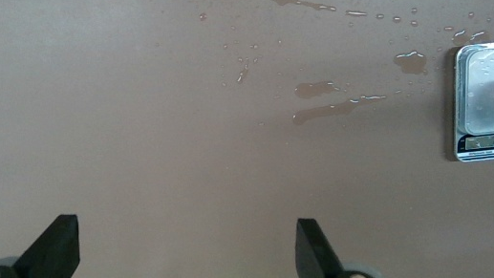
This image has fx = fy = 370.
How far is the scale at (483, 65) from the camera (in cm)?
64.8
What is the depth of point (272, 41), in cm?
62.1
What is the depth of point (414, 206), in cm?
67.8
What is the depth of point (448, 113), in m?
0.648
